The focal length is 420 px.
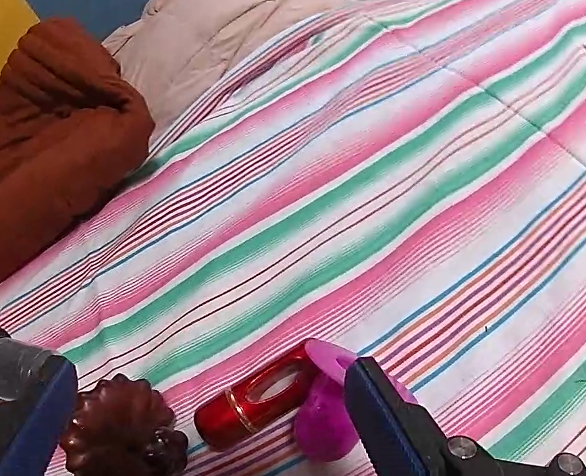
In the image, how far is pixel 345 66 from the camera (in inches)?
13.25

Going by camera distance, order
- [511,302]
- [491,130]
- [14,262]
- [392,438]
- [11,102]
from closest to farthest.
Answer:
[392,438], [511,302], [491,130], [14,262], [11,102]

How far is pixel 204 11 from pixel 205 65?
105 mm

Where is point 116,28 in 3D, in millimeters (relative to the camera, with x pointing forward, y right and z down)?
(682, -325, -416)

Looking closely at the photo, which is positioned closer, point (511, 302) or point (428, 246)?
point (511, 302)

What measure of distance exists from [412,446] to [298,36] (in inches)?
15.53

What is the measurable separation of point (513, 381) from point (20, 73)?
1.742 ft

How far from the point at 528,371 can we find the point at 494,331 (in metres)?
0.027

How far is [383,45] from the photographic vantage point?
338 millimetres

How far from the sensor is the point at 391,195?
251 mm

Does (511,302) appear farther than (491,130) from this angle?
No

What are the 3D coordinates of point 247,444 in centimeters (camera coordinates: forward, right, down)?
(18.6, -1.9, 10.1)

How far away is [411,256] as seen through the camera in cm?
22.2

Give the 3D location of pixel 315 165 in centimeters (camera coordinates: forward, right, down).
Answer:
(27.8, 1.6, -4.8)

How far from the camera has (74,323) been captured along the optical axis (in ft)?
0.851

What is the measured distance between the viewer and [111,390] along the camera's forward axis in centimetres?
16.8

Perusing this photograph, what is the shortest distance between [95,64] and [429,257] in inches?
12.35

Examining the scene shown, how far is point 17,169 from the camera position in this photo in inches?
11.55

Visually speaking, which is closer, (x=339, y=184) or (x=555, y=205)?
(x=555, y=205)

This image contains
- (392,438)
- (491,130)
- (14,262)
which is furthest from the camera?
(14,262)

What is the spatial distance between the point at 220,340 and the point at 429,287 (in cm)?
11.8

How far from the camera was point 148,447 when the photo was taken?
15.0 cm

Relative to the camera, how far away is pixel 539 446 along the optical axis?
0.475 feet
